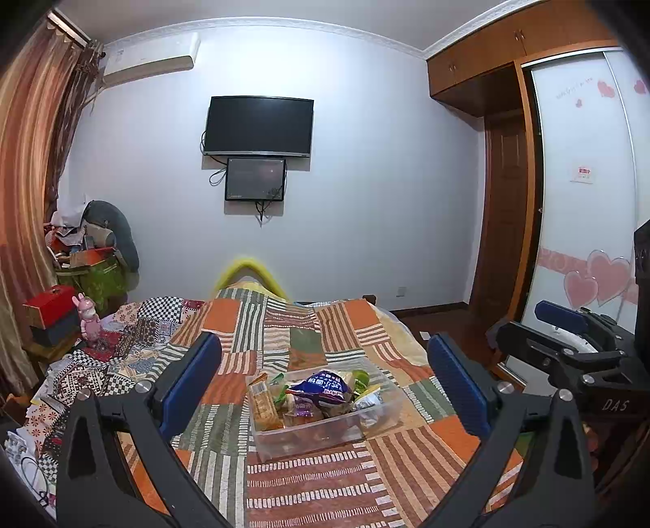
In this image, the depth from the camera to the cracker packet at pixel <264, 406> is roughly 0.32 metres.
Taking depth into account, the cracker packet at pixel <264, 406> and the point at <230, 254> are 1.48 metres apart.
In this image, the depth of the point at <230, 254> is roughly 1.66 metres.
